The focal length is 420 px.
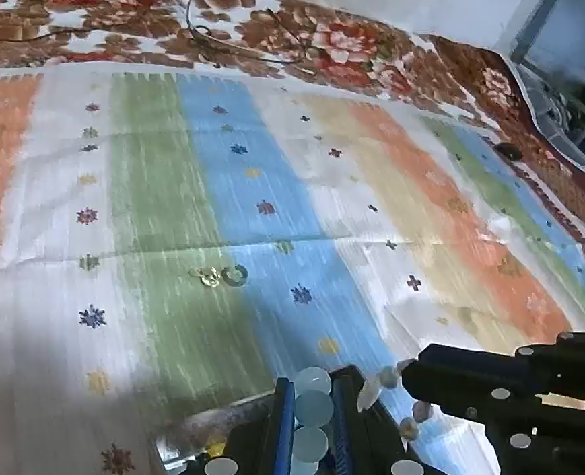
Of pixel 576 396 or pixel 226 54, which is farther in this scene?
pixel 226 54

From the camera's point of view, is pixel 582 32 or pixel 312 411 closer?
pixel 312 411

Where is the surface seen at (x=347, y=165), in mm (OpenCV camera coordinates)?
(77, -104, 581)

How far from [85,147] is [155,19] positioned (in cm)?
50.7

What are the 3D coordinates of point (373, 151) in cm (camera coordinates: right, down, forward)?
(12.7, -14.0, 64.3)

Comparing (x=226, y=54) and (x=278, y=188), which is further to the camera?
(x=226, y=54)

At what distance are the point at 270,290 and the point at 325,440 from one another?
0.886 ft

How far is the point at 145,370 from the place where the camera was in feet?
0.920

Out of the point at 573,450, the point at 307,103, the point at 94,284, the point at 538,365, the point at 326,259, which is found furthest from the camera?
the point at 307,103

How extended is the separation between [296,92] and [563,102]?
3.923 feet

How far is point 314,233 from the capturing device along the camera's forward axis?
45.4cm

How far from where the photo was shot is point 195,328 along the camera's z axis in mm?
322

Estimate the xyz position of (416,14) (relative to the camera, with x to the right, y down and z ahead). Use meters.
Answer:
(0.380, -0.728, 1.149)

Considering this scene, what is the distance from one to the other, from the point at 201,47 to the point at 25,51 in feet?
1.159

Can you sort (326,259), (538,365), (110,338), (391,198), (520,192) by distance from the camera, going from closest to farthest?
(538,365) < (110,338) < (326,259) < (391,198) < (520,192)

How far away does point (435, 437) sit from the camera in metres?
0.296

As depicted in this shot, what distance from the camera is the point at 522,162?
947mm

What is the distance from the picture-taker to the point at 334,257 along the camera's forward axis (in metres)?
0.433

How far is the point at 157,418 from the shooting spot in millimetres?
256

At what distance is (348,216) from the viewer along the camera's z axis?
1.618 ft

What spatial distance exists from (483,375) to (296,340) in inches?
8.42

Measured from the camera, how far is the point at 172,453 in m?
0.215

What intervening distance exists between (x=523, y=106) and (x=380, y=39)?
0.555 m
